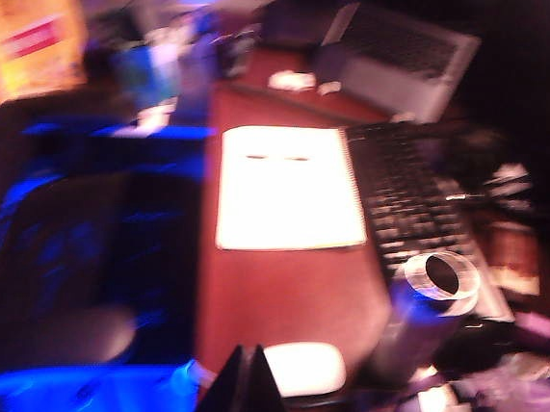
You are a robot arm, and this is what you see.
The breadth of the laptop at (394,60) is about 22.1 cm.
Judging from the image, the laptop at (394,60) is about 33.1 cm long.
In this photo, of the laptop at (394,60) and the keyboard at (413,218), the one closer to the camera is the keyboard.
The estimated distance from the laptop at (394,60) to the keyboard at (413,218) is 44.2 cm.
